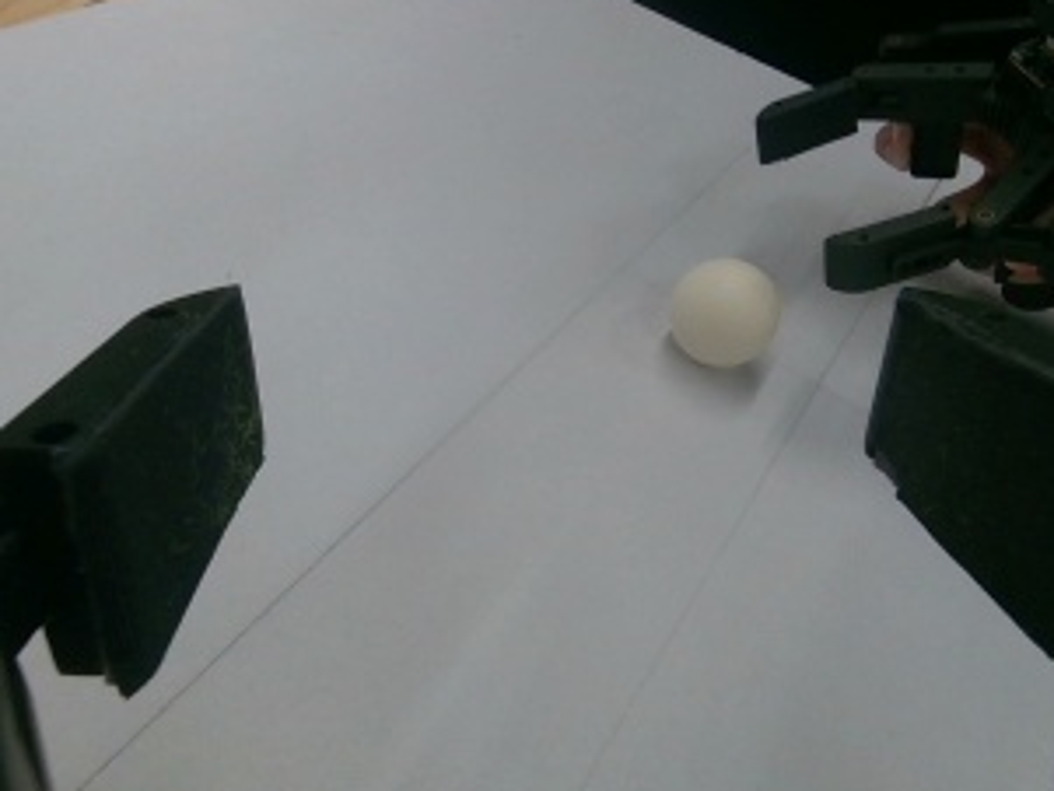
### Width across the white ball, please. (Unit: centimetres)
approximately 3.7 cm

### Give the depth of the white ball relative to the camera. (Unit: centimetres)
approximately 26.8 cm

